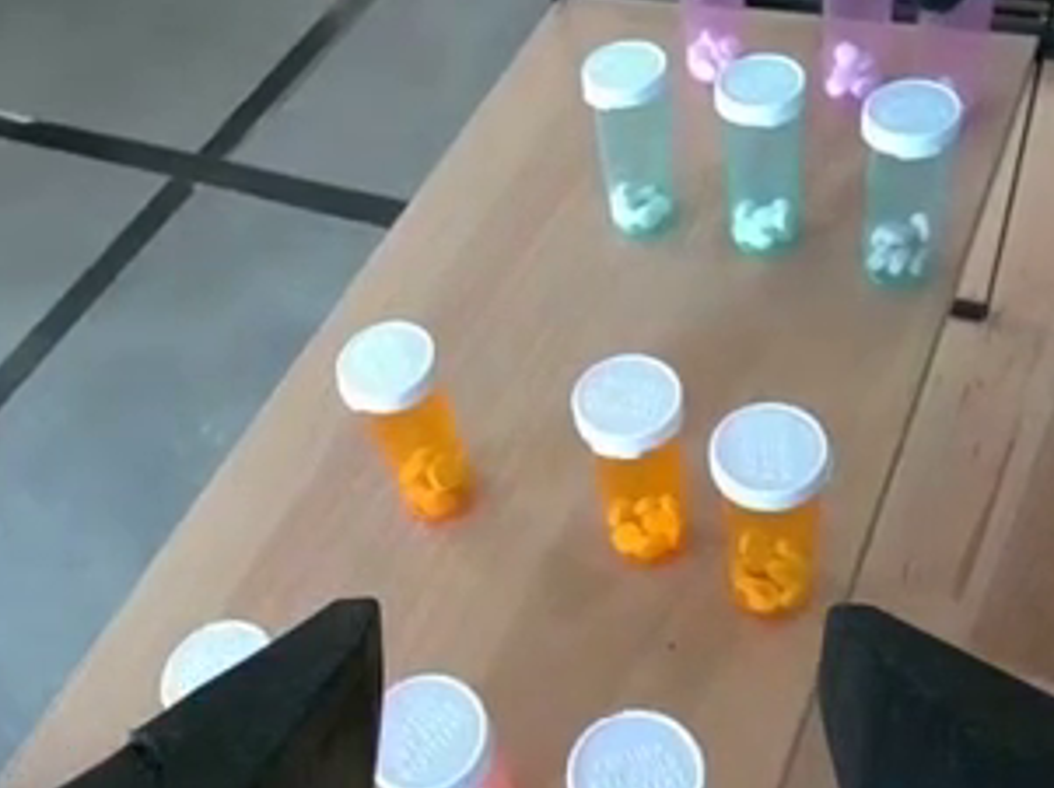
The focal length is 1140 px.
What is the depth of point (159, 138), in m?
2.318
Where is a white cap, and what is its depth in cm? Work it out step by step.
Position in the image: (639, 761)
Endpoints: (569, 784), (702, 784)
Span in pixels = 702 - 569 = 133 px
Physical span ≈ 2.6 cm
Depth = focal length · physical span / span in pixels = 1140 · 2.6 / 133 = 22.3 cm
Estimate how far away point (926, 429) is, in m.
0.504
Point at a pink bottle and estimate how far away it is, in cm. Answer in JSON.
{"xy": [446, 779], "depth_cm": 22.9}
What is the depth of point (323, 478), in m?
0.357
